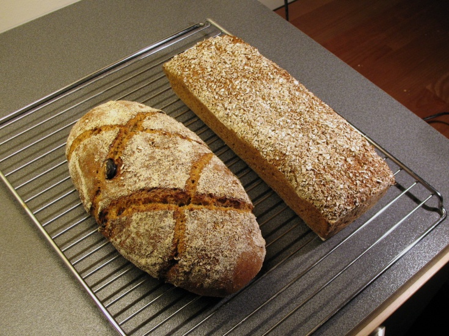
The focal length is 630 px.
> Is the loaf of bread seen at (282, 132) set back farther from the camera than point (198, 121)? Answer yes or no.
No.
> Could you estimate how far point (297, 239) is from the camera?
68.2 cm.
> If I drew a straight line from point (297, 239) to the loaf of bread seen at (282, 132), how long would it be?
11.8 cm.
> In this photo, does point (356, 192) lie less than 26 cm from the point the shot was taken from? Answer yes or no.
No.
